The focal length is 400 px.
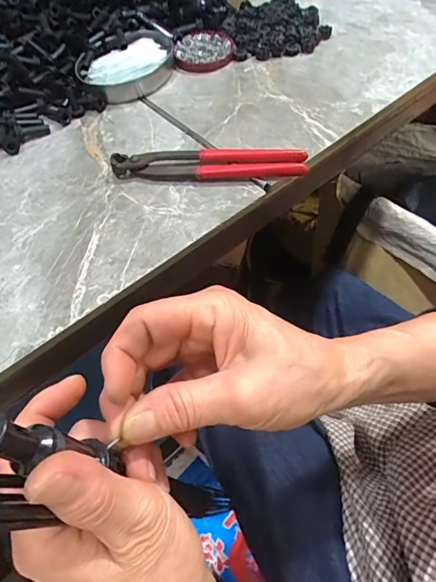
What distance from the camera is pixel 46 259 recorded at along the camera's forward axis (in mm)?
368

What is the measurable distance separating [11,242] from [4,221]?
3.1 cm

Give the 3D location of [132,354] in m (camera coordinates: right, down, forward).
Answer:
(-0.041, 0.031, 0.192)

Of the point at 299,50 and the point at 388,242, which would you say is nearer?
the point at 299,50

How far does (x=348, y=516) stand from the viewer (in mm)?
357

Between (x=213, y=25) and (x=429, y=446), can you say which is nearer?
(x=429, y=446)

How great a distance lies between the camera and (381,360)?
22.0 centimetres

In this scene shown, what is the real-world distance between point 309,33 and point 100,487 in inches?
23.17

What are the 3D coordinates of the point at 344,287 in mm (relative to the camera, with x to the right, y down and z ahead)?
(206, -5, 646)

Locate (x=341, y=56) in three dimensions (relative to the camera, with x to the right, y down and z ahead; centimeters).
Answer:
(16.0, -30.4, 51.7)

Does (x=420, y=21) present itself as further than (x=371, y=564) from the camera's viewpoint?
Yes

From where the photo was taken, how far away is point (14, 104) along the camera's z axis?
1.561 feet

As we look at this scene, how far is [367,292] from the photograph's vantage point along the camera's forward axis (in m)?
0.622

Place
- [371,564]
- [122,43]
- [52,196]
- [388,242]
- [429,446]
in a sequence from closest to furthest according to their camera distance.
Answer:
[371,564] < [429,446] < [52,196] < [122,43] < [388,242]

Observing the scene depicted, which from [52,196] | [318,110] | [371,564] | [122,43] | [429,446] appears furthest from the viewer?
[122,43]

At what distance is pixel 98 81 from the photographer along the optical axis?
1.632 feet

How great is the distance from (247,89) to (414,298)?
43.9cm

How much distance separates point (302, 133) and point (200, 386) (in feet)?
1.142

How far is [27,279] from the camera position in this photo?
357 mm

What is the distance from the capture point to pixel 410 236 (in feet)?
2.053

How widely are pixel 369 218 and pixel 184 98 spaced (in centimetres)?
37.2

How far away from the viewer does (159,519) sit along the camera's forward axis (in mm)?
170

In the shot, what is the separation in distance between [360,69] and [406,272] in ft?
1.090
